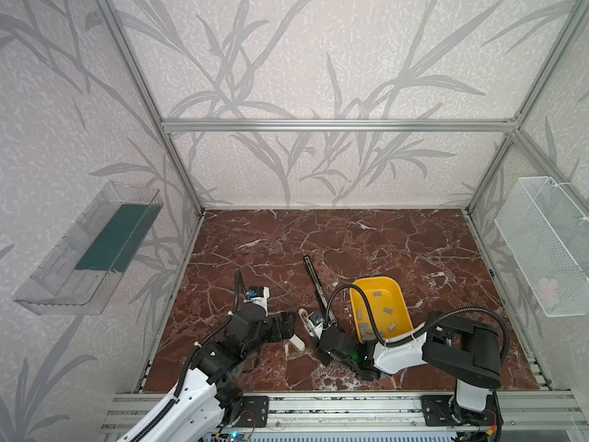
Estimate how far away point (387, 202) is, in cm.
127.2
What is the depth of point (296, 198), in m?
1.25
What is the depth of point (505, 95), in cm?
91.4
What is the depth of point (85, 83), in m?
0.68
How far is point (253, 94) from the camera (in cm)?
90.3
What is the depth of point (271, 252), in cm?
108.9
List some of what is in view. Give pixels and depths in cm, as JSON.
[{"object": "white wire mesh basket", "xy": [577, 281], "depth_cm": 62.2}, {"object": "green circuit board left base", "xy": [236, 436], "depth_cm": 71.9}, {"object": "aluminium frame back crossbar", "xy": [313, 125], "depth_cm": 98.2}]
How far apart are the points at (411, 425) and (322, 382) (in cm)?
25.5
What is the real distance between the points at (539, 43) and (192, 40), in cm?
96.9
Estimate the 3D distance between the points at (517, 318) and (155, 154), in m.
1.35
